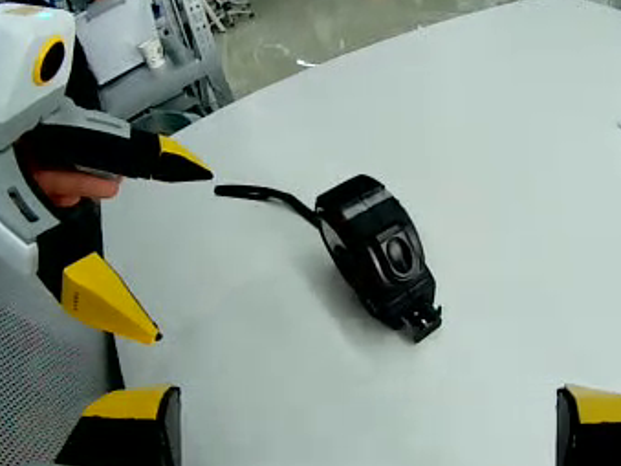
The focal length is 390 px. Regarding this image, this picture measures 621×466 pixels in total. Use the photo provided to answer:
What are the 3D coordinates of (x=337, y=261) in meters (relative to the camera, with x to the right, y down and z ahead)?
(0.020, 0.021, 0.292)

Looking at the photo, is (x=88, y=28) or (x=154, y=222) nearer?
(x=154, y=222)

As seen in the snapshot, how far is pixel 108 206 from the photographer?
0.478m

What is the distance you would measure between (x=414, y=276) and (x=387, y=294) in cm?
2.1

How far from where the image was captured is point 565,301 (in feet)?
0.774

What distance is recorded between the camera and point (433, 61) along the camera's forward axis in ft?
1.788

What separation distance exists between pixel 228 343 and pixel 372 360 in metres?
0.112

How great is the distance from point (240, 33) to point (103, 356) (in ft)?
14.698

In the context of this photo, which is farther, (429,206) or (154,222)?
(154,222)

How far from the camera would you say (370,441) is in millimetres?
213

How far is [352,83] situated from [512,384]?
468 mm

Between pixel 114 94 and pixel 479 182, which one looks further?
pixel 114 94

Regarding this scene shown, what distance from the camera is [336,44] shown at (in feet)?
9.875

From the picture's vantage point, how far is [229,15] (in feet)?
14.715

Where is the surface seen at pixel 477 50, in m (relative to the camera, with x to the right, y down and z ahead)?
(0.272, -0.303, 0.552)

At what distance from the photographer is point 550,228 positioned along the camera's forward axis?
0.282 meters

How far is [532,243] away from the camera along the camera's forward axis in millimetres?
278

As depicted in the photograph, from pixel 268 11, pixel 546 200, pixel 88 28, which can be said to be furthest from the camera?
pixel 268 11

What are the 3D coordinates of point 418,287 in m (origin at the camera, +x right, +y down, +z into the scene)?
(0.069, 0.035, 0.243)

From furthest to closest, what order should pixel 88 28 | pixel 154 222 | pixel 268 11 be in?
1. pixel 268 11
2. pixel 88 28
3. pixel 154 222

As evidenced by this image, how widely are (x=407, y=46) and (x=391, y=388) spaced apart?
57.8 centimetres

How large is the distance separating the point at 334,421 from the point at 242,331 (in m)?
0.103

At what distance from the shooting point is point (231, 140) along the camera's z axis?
509 mm
